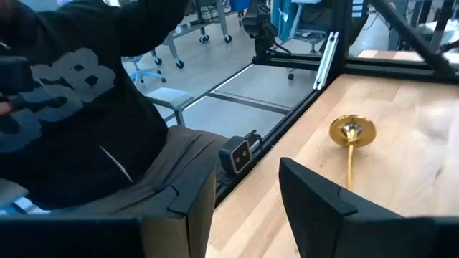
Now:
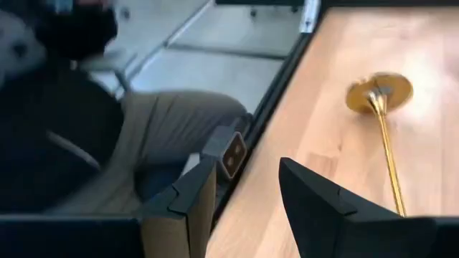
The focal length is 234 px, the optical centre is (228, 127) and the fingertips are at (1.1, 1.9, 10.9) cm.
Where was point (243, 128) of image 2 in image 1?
[251, 142]
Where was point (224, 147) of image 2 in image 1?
[234, 148]
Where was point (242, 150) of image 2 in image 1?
[247, 155]
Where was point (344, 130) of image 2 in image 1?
[327, 156]
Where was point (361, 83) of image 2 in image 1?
[340, 118]
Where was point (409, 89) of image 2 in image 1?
[374, 130]
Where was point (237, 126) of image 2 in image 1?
[246, 138]
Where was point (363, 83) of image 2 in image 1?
[342, 118]
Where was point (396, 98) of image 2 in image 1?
[366, 136]
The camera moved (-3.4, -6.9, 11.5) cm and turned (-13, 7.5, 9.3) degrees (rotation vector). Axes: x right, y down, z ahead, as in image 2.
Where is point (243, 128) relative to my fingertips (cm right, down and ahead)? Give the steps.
In image 1: (251, 142)
Lens distortion: small
With the camera's turn undone = (251, 142) rotated by (13, -7.5, -9.3) degrees = (218, 87)
Parallax in y = 87 − 128 = -41 px
Pixels from centre = 87 − 127 = -40 px
Depth = (focal length × move down − pixels from centre × move ahead) ÷ parallax = (234 × (-6.9) − (-40) × 11.5) ÷ (-41) = (-1614.6 − (-460)) ÷ (-41) = -1154.6 ÷ (-41) = 28.2 cm
Right of the camera = (x − centre x) × depth ÷ focal length = (243 − 228) × 28.2 ÷ 234 = 1.8 cm
Down from the camera = (y − centre y) × depth ÷ focal length = (128 − 127) × 28.2 ÷ 234 = 0.1 cm
Offset = (right, down, depth) − fingertips = (1.8, 0.1, 28.2) − (1.1, 1.9, 10.9) = (0.7, -1.8, 17.3) cm
Would the fingertips close on that exact spot? no
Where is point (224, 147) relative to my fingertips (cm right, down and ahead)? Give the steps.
In image 1: (234, 148)
Lens distortion: small
With the camera's turn undone = (234, 148) rotated by (13, -7.5, -9.3) degrees = (202, 96)
Parallax in y = 96 − 147 = -51 px
Pixels from centre = 96 − 127 = -31 px
Depth = (focal length × move down − pixels from centre × move ahead) ÷ parallax = (234 × (-6.9) − (-31) × 11.5) ÷ (-51) = (-1614.6 − (-356.5)) ÷ (-51) = -1258.1 ÷ (-51) = 24.7 cm
Right of the camera = (x − centre x) × depth ÷ focal length = (224 − 228) × 24.7 ÷ 234 = -0.4 cm
Down from the camera = (y − centre y) × depth ÷ focal length = (147 − 127) × 24.7 ÷ 234 = 2.1 cm
Offset = (right, down, depth) − fingertips = (-0.4, 2.1, 24.7) − (1.1, 1.9, 10.9) = (-1.5, 0.2, 13.8) cm
Would the fingertips close on that exact spot? no
